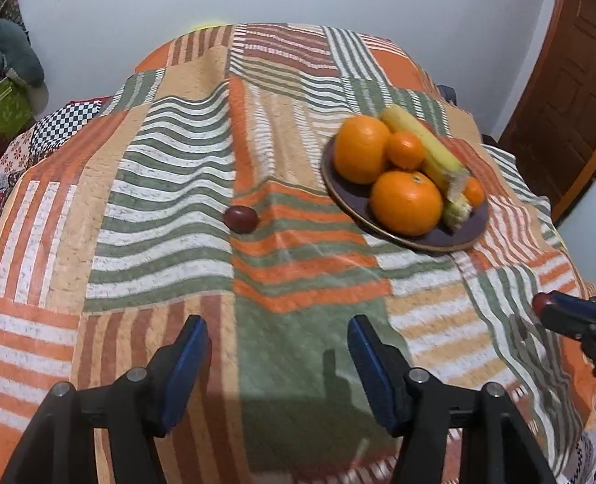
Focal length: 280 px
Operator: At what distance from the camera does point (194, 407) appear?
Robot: 4.4 in
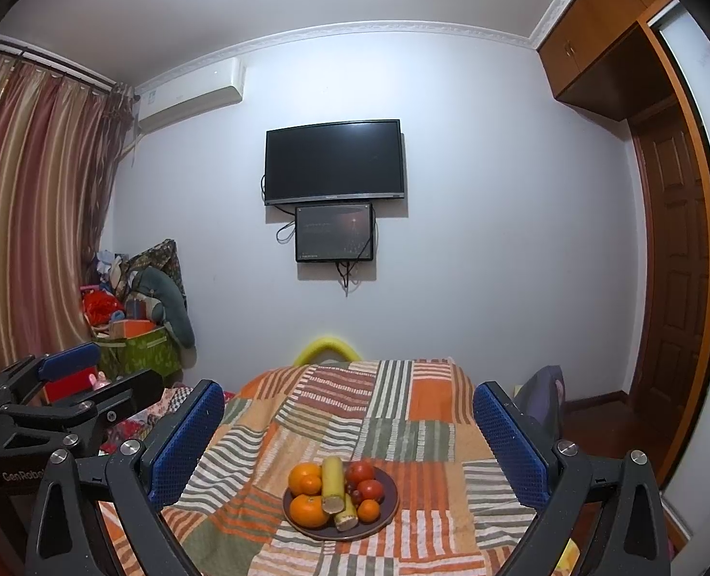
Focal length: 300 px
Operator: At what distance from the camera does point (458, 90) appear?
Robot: 54.3 in
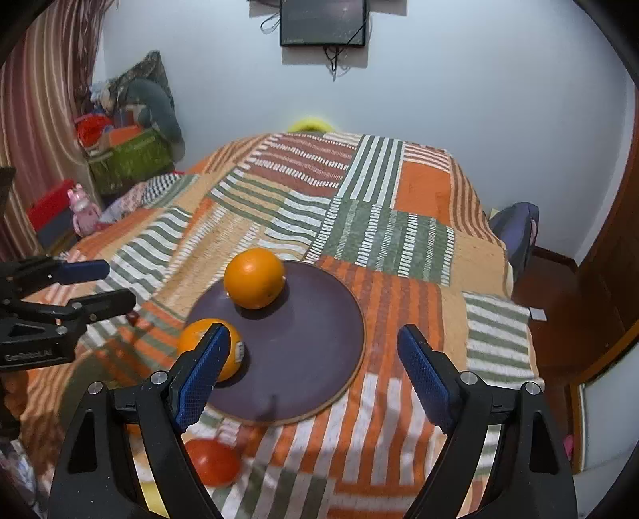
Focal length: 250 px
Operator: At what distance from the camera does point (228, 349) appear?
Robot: 4.1 in
